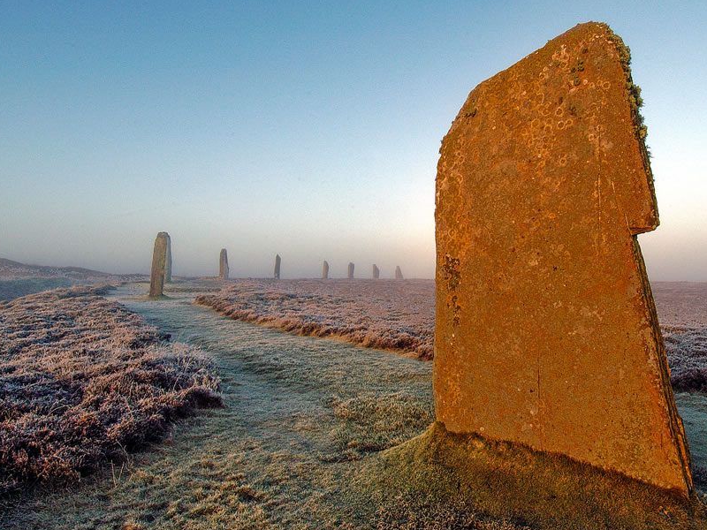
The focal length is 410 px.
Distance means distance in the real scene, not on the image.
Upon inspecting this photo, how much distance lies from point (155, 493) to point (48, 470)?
3.37 feet

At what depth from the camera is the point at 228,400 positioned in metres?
6.05

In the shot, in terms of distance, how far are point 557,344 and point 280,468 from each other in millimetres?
2669

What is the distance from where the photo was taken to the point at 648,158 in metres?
2.79

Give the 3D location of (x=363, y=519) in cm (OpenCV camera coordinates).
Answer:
(9, 178, 285)

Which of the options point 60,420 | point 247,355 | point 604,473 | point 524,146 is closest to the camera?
point 604,473

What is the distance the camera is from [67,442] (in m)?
4.23

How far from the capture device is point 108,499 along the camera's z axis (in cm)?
346

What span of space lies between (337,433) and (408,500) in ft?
5.65

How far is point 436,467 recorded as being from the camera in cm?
340

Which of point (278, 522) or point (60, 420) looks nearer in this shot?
point (278, 522)

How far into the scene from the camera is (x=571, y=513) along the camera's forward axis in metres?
2.65

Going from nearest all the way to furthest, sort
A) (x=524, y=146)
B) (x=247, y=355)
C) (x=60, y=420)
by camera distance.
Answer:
(x=524, y=146) → (x=60, y=420) → (x=247, y=355)

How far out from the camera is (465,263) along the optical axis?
365 centimetres

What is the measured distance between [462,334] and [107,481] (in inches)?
131

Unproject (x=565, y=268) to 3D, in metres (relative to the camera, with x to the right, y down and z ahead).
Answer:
(1.66, 0.03, 3.01)

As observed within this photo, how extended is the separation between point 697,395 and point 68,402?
8.79 meters

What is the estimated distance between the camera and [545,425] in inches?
123

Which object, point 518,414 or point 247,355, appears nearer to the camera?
point 518,414

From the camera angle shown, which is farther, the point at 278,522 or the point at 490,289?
the point at 490,289

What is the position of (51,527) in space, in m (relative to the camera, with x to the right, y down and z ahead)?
(-2.07, 1.83, 3.10)

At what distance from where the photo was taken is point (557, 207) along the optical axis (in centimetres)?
309

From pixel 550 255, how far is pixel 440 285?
1.07 m
